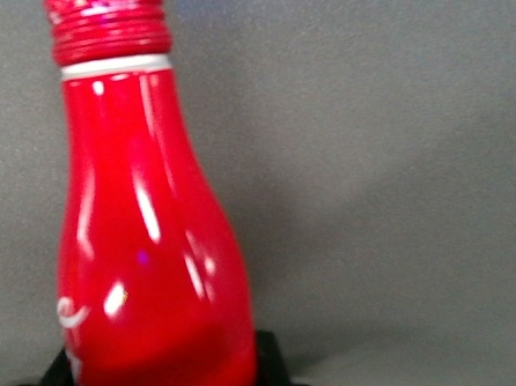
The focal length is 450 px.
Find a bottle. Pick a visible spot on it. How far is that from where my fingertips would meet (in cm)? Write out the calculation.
Where the fingertips would meet: at (168, 352), depth ≈ 15.5 cm
Bottle: at (153, 294), depth ≈ 10.5 cm
Ahead = object depth − fingertip depth = 10.5 − 15.5 = -5.0 cm
Right of the fingertips ≈ 0.0 cm
Down from the fingertips ≈ -3.1 cm
Straight-line distance = √(ahead² + right² + down²) = √((-5.0)² + 0.0² + (-3.1)²) = 5.9 cm
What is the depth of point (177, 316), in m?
0.106
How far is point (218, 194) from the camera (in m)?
0.142
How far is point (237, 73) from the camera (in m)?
0.133
